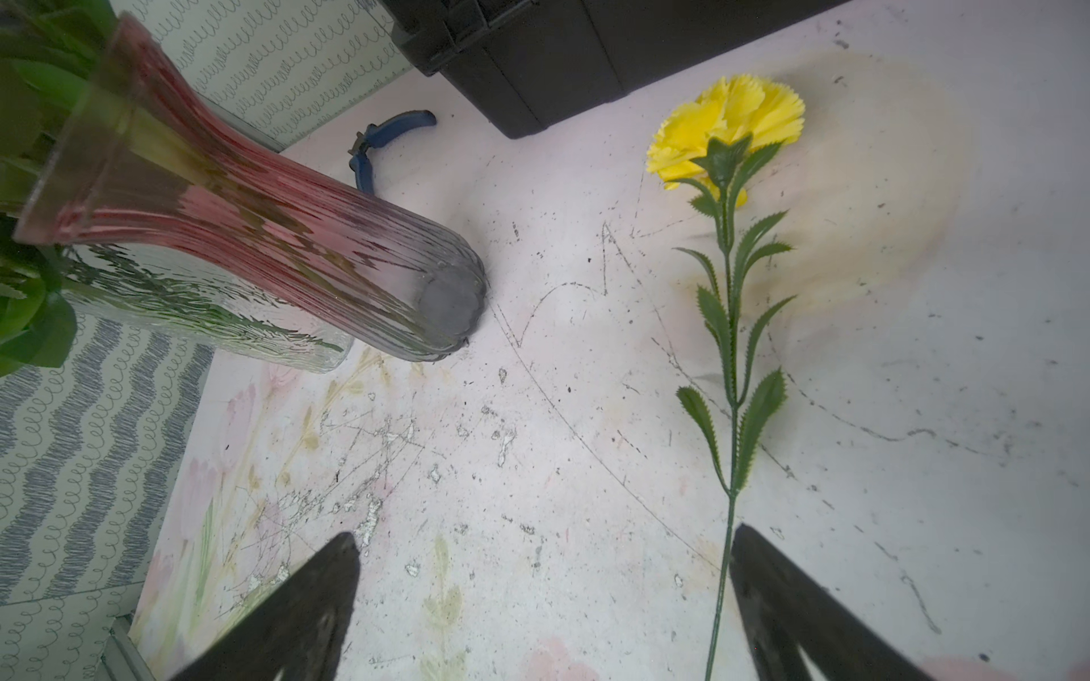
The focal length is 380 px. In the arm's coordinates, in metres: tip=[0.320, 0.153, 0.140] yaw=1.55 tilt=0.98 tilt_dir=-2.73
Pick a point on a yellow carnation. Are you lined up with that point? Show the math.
Yellow carnation: pixel (743, 105)
Where the gripper would land if it went straight down: (672, 525)
Gap right in the image: about 0.068 m
Gap up in the image: about 0.169 m
Image right, in the arm's axes = (cos(yaw), sin(yaw)) = (cos(1.55), sin(1.55)) = (0.021, 1.000)
Image up, in the arm's axes = (-sin(yaw), cos(yaw)) = (-1.000, 0.021)
Move = gap right * image right + gap up * image up = 0.068 * (0.021, 1.000) + 0.169 * (-1.000, 0.021) = (-0.168, 0.072) m
New position = tip + move = (0.320, 0.153) + (-0.168, 0.072) = (0.152, 0.225) m
Distance to move = sqrt((-0.168)^2 + 0.072^2) = 0.183 m
Lined up (within 0.02 m)? 0.183 >= 0.02, so no
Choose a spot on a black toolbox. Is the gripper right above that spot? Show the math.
Black toolbox: pixel (539, 60)
Where the gripper would land if it went straight down: (672, 525)
Gap right in the image: about -0.036 m
Gap up in the image: about 0.263 m
Image right, in the arm's axes = (cos(yaw), sin(yaw)) = (cos(1.55), sin(1.55)) = (0.021, 1.000)
Image up, in the arm's axes = (-sin(yaw), cos(yaw)) = (-1.000, 0.021)
Move = gap right * image right + gap up * image up = -0.036 * (0.021, 1.000) + 0.263 * (-1.000, 0.021) = (-0.264, -0.030) m
New position = tip + move = (0.320, 0.153) + (-0.264, -0.030) = (0.056, 0.123) m
Distance to move = sqrt((-0.264)^2 + (-0.030)^2) = 0.266 m
Lined up (within 0.02 m)? 0.266 >= 0.02, so no
